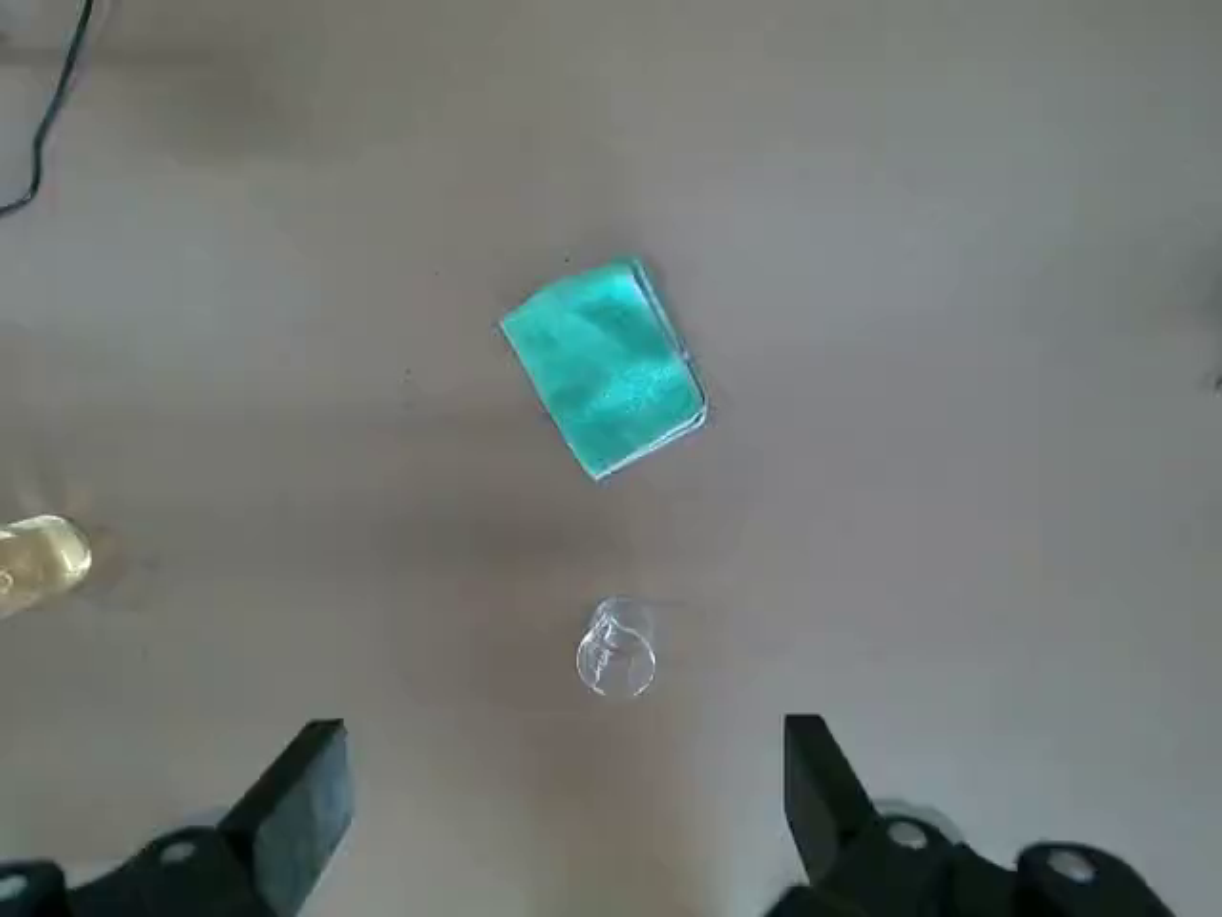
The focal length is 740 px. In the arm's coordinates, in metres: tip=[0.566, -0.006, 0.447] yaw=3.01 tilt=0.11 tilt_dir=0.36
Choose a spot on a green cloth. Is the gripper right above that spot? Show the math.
Green cloth: pixel (596, 344)
Going straight down, the gripper lands at: (658, 438)
Gap right in the picture ≈ -0.046 m
Gap up in the picture ≈ 0.074 m
Picture right, in the arm's axes = (cos(yaw), sin(yaw)) = (cos(3.01), sin(3.01)) = (-0.991, 0.131)
Picture up, in the arm's axes = (-sin(yaw), cos(yaw)) = (-0.131, -0.991)
Move = gap right × picture right + gap up × picture up = -0.046 × (-0.991, 0.131) + 0.074 × (-0.131, -0.991) = (0.036, -0.079) m
Target = tip + move = (0.566, -0.006) + (0.036, -0.079) = (0.602, -0.085) m
Distance to move = √(0.036² + (-0.079)²) = 0.087 m
Lined up (within 0.02 m)? 0.087 ≥ 0.02, so no
